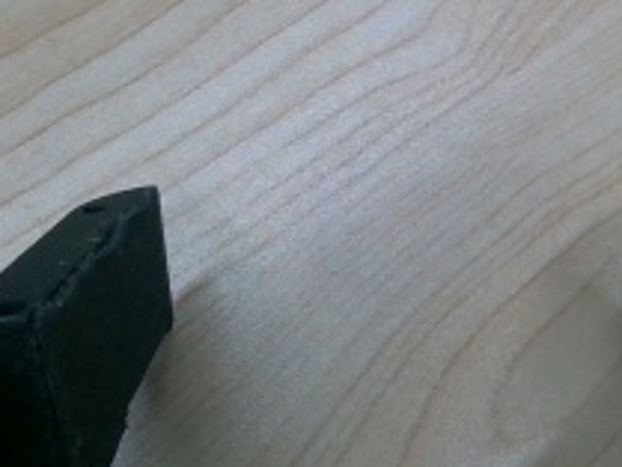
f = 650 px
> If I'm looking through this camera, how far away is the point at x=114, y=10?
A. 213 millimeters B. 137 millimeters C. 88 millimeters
B. 137 millimeters
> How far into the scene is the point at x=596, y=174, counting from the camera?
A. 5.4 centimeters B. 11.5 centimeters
B. 11.5 centimeters
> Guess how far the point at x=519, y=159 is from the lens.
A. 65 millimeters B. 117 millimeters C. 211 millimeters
B. 117 millimeters
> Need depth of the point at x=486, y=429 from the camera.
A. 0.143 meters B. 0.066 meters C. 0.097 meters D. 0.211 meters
C. 0.097 meters
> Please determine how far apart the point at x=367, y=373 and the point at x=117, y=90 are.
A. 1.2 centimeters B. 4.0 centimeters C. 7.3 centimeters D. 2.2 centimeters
C. 7.3 centimeters
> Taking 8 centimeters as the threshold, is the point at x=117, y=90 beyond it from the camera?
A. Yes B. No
A. Yes
